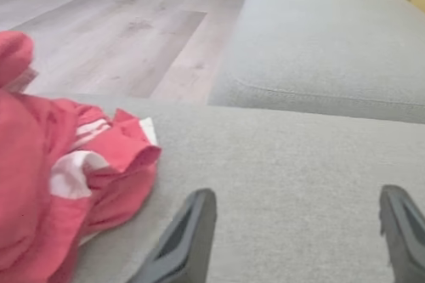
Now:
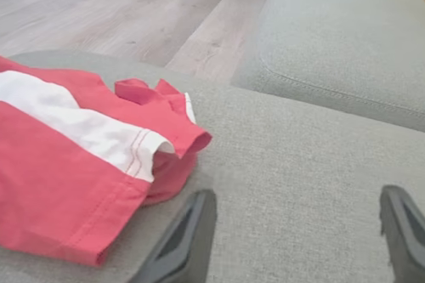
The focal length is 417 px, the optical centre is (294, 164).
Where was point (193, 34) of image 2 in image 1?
[175, 60]
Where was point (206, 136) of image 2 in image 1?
[154, 151]
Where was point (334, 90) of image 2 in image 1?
[306, 93]
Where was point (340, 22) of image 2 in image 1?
[308, 26]
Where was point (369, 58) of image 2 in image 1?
[338, 57]
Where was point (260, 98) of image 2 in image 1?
[226, 112]
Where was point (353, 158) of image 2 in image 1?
[317, 156]
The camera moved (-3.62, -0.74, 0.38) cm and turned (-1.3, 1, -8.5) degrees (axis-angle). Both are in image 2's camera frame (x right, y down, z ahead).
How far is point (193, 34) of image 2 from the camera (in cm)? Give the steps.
Match in image 1: (175, 60)
Lens distortion: small
With the camera's turn undone = (175, 60) rotated by (1.3, -1, 8.5) degrees = (184, 32)
Disparity in x = 184 - 193 = -9 px, too small to triangulate
Depth: about 160.7 cm
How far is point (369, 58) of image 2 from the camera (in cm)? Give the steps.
Match in image 1: (338, 57)
Lens distortion: small
With the camera's turn undone = (338, 57) rotated by (1.3, -1, 8.5) degrees = (347, 54)
Disparity in x = 347 - 369 = -22 px
Pixels from centre = 347 - 294 = 53 px
Depth = (focal length * move right - pixels from centre * move ahead) / disparity = (417 * (-3.62) - 53 * 0.38) / (-22) = (-1509.54 - 20.14) / (-22) = -1529.68 / (-22) = 69.5 cm
